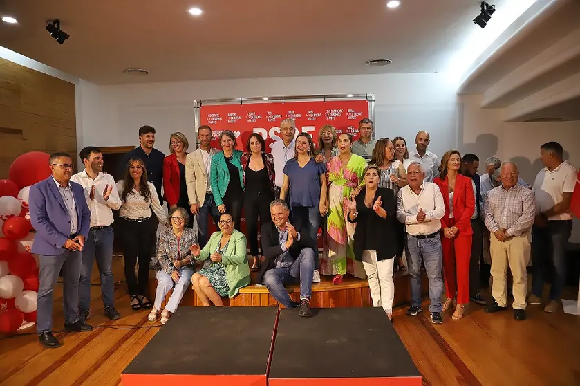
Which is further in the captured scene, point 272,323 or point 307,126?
point 307,126

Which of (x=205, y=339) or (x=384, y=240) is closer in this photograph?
(x=205, y=339)

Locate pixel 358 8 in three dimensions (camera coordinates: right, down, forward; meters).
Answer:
(0.61, -1.65, 3.71)

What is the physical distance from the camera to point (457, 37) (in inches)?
181

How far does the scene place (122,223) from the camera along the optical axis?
13.7 ft

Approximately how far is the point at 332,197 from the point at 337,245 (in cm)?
48

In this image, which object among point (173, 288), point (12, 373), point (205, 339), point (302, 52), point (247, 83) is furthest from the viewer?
point (247, 83)

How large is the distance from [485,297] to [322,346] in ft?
10.3

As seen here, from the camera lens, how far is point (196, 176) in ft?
14.7

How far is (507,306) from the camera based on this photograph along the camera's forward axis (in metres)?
4.23

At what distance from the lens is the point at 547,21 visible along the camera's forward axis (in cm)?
335

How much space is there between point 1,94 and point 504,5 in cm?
559

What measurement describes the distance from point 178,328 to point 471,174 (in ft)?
11.6

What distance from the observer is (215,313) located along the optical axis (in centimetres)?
271

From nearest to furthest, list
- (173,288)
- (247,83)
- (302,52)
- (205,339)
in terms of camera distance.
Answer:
(205,339), (173,288), (302,52), (247,83)

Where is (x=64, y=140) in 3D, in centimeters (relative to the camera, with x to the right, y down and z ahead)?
(-333, -77, 614)

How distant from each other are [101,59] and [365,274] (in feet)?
13.3

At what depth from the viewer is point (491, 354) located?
3.20m

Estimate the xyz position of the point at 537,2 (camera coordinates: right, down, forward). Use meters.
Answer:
(2.06, -1.58, 3.45)

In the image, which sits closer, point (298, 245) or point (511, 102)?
point (298, 245)

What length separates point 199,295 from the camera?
382 cm

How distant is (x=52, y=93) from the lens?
19.3 ft

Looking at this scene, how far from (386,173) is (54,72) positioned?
5.02m
